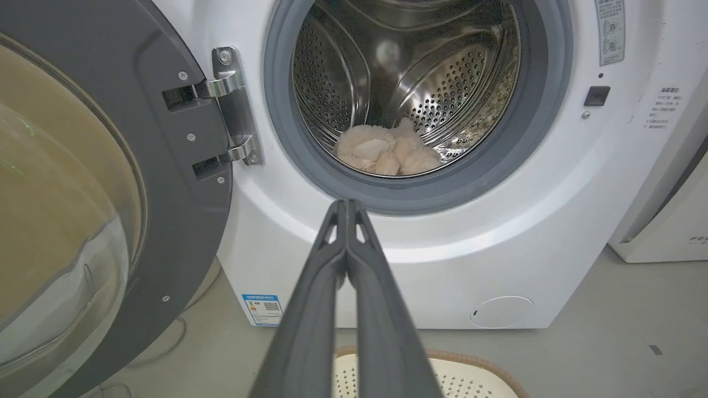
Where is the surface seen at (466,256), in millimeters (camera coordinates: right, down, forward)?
(178, 99, 413)

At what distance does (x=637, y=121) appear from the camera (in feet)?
0.930

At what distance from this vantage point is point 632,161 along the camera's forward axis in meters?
0.310

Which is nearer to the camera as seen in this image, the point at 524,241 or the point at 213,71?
the point at 213,71

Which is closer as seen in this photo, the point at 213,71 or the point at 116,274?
the point at 116,274

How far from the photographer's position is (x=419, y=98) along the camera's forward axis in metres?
0.680

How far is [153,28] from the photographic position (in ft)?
0.706

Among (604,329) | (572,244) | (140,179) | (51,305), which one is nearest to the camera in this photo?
(51,305)

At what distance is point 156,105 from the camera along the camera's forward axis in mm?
237

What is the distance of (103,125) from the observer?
215 mm

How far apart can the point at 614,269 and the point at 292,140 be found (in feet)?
2.764

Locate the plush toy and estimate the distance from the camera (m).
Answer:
[388, 153], 0.488 m

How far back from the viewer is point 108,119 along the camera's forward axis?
21.7cm

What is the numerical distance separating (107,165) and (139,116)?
0.162 ft

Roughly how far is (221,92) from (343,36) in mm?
425

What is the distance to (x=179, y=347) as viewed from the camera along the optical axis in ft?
1.853

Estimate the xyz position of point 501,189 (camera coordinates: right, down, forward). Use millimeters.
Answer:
(207, -4, 367)

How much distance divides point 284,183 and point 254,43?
175mm
